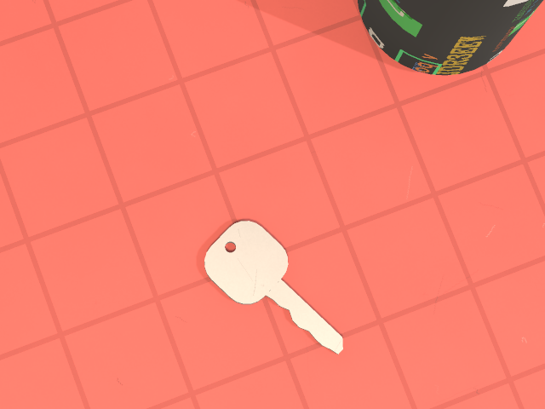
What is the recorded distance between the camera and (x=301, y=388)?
19.10 inches

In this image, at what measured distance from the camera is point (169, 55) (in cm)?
50.3

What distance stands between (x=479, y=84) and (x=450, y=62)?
2.8 cm

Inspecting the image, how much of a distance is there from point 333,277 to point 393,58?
0.083 meters

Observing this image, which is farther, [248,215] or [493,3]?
[248,215]

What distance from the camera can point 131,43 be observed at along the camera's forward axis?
0.503 m

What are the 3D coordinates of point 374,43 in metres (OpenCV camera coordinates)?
(0.038, -0.060, 0.508)

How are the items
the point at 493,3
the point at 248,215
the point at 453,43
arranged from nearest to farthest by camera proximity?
1. the point at 493,3
2. the point at 453,43
3. the point at 248,215

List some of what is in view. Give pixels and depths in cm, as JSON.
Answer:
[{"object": "key", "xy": [262, 278], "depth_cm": 48.8}]

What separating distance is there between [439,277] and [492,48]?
0.085 meters

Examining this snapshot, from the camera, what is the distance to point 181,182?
19.50 inches

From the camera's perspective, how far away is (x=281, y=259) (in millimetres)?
490

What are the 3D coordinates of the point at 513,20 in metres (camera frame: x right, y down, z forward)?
(0.078, -0.060, 0.444)

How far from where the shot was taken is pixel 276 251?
19.30 inches

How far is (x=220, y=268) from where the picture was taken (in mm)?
488

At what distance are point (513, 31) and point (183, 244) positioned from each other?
5.46 inches

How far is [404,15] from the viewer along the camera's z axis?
1.501ft

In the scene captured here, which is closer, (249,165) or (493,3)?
(493,3)
